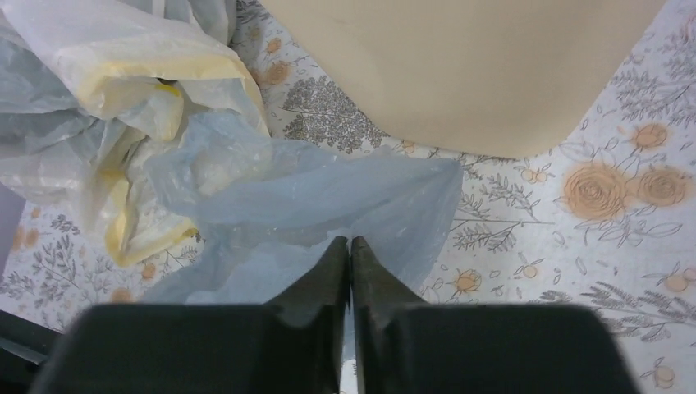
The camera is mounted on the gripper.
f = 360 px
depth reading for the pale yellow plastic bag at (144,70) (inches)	8.9
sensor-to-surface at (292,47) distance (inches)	15.9
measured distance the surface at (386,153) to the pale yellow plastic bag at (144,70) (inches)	8.0
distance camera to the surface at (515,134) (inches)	9.2
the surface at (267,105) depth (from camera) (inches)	15.8
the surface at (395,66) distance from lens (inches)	7.2
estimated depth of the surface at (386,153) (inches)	13.2
